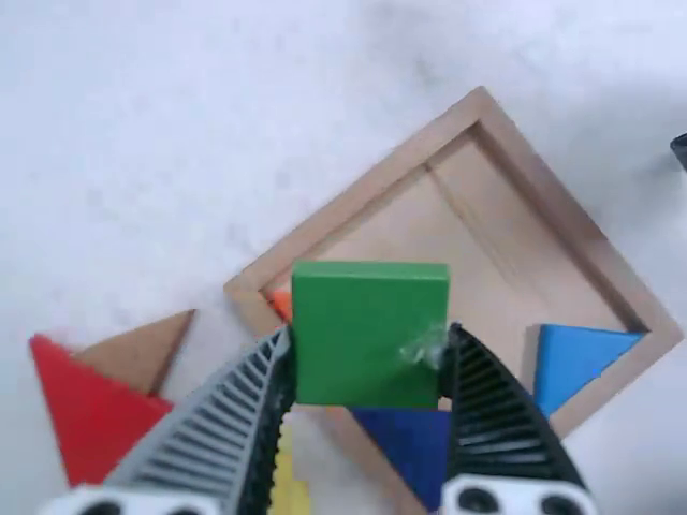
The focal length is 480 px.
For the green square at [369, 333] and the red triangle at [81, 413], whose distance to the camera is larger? The red triangle
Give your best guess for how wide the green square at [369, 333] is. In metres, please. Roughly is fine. 0.04 m
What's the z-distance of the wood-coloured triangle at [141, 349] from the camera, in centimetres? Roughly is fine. 18 cm
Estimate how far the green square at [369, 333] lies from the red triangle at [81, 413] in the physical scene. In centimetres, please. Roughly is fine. 13 cm
